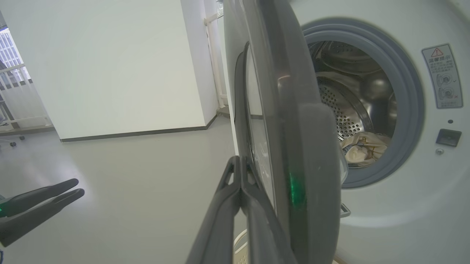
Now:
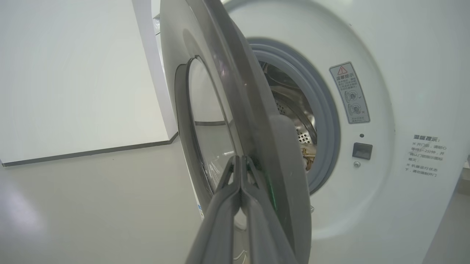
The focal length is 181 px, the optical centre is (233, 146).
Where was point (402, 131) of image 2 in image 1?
out of view
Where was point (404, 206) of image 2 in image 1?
out of view
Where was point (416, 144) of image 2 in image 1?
out of view
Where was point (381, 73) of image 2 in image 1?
out of view
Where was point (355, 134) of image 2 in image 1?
[443, 119]
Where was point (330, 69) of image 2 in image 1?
[423, 50]
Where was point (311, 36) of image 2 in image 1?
[405, 16]
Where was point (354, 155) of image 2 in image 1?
[437, 142]
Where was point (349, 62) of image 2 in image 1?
[447, 44]
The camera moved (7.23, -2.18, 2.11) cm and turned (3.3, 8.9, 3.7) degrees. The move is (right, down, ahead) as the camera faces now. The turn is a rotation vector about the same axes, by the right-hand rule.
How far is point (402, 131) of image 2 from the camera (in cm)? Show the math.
Same point in image 1: out of view, so can't triangulate
Depth ≈ 20.2 cm
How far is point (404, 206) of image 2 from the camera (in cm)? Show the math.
Same point in image 1: out of view, so can't triangulate
Depth ≈ 22.1 cm
